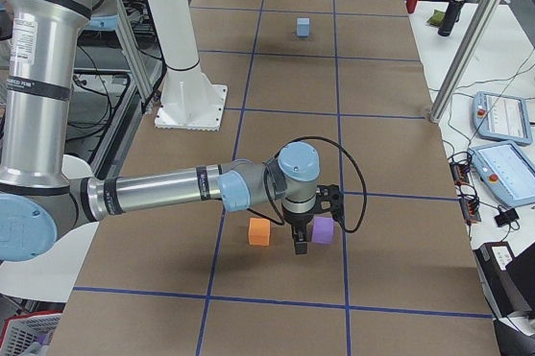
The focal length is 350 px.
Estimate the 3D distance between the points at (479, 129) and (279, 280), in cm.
112.2
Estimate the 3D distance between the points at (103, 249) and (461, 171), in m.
1.310
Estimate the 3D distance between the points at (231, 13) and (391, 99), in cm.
100.7
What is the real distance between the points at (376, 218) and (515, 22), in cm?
176.5
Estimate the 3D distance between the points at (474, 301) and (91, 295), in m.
1.095
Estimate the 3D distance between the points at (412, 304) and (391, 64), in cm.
113.3
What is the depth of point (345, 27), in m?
1.845
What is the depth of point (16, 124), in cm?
54.8
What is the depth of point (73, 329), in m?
0.966
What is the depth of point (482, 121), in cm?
153.7
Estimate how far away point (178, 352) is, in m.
0.933
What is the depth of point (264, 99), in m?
1.510
